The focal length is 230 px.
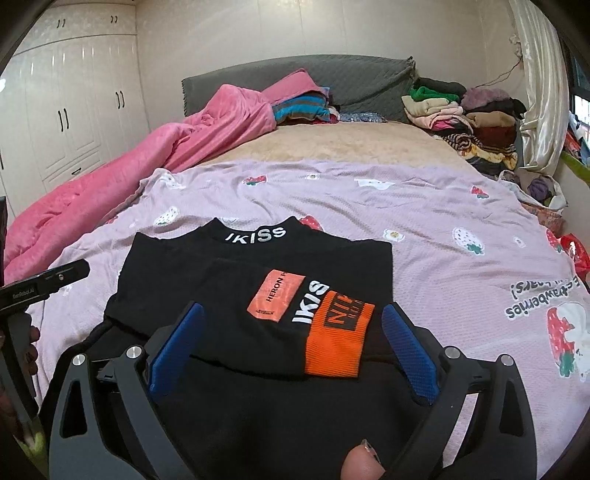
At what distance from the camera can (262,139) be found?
111.8 cm

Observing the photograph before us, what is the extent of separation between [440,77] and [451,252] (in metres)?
2.16

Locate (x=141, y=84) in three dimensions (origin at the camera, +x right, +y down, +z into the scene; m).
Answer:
(-1.835, -1.919, 1.767)

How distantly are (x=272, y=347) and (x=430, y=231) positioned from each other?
30.6 cm

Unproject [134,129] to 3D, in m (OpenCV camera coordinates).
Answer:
(-1.874, -1.337, 1.938)

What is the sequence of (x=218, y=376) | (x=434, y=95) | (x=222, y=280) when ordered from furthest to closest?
(x=434, y=95) → (x=222, y=280) → (x=218, y=376)

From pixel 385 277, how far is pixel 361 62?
1990 millimetres

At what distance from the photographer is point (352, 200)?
16.66 inches

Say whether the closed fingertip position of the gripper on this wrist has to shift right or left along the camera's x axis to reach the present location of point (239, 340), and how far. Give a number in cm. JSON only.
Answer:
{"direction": "left", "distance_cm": 5.2}

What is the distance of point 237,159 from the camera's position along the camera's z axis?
2.728 ft

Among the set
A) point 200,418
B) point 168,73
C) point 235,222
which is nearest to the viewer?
point 200,418

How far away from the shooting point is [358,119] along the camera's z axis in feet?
4.92

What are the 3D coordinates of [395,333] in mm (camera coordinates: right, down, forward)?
(49, 43, 93)

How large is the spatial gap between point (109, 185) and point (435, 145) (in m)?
1.36

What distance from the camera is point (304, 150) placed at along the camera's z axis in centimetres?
83.8

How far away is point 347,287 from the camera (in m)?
0.24

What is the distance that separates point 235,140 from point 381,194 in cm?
84.8

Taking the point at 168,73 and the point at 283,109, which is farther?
the point at 168,73

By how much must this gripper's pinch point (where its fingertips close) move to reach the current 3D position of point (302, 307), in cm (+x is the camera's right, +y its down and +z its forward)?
(0.9, 3.0, 9.3)

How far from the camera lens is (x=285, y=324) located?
20.8 cm

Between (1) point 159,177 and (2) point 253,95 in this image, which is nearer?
(1) point 159,177

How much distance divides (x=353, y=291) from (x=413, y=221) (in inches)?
8.17

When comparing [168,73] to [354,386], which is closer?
[354,386]

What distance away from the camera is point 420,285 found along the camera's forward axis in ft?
0.81

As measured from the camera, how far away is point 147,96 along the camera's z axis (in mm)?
1878

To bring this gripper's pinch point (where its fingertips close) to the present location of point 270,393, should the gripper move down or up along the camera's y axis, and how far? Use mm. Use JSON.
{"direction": "down", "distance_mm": 92}

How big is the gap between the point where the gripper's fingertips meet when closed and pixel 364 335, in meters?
0.10
